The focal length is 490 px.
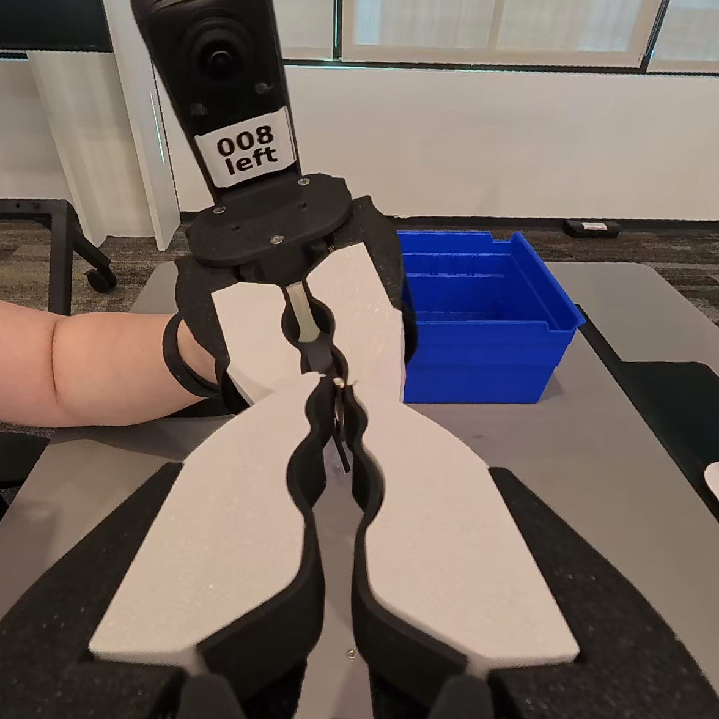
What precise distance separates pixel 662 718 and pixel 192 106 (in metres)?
0.218

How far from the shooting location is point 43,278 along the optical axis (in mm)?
2307

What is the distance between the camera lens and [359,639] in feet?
0.229

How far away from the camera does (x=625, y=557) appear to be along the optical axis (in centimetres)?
36.4

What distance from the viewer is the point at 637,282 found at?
762 millimetres

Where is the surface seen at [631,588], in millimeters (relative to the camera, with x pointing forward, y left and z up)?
(69, -39, -34)

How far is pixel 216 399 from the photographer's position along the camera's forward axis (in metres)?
0.475

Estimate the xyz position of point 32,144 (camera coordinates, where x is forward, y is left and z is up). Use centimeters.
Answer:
(262.9, 168.7, 106.1)

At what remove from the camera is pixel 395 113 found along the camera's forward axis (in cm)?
273.3

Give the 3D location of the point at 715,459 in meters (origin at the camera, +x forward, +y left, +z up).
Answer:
(0.458, -0.326, -0.098)

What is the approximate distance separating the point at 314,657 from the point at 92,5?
165.3 centimetres

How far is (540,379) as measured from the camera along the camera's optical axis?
1.615 ft

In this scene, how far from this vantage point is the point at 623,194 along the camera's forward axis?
3041 millimetres

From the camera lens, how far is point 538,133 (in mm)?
2837
